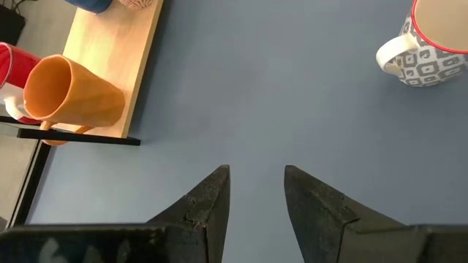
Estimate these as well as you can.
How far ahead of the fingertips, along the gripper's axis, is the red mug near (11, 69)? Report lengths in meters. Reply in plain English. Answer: Along the gripper's pointing direction, the red mug near (11, 69) lies ahead of the fingertips by 0.238 meters.
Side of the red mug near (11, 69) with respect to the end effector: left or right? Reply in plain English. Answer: Aligning the TCP with the red mug near (11, 69) requires a shift to the left.
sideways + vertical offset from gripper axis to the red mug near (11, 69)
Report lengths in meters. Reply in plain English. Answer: The in-plane displacement from the gripper axis to the red mug near (11, 69) amounts to 0.322 meters to the left and 0.028 meters up.
